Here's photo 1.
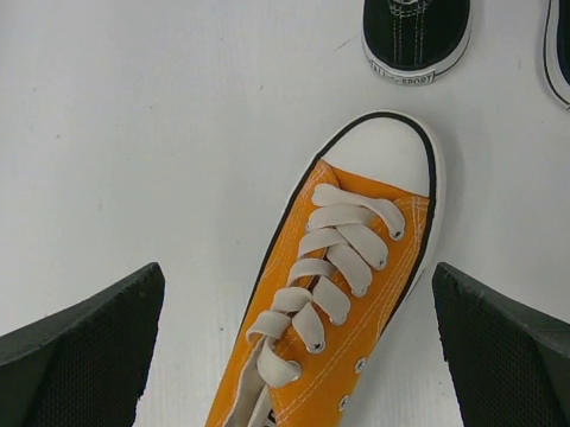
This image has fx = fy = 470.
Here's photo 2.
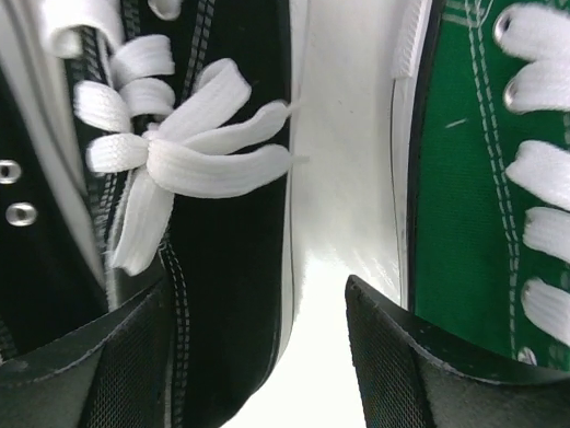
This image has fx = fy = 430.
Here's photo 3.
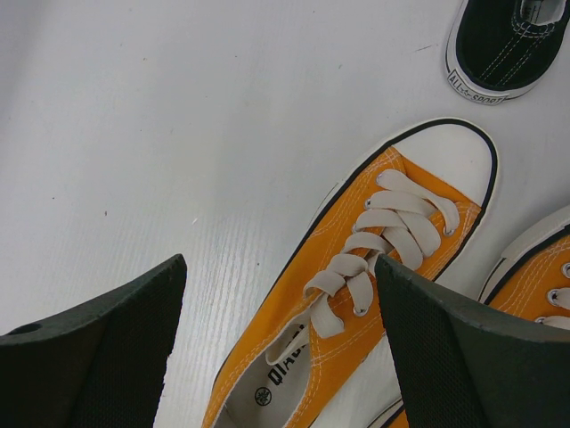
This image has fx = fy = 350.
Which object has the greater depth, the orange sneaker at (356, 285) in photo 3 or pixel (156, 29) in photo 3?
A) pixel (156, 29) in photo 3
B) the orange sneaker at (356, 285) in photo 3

A

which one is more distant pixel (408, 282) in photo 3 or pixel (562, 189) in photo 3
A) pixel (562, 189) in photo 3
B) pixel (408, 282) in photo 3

A

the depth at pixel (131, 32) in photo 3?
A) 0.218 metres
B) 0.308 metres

B

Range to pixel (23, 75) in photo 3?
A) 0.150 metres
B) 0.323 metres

B

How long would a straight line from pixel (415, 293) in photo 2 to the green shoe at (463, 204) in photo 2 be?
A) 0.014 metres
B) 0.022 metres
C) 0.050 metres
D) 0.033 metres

D

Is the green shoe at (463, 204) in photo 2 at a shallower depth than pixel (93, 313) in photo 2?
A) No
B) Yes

B

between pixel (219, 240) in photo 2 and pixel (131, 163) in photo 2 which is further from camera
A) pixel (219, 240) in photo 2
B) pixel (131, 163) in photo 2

A

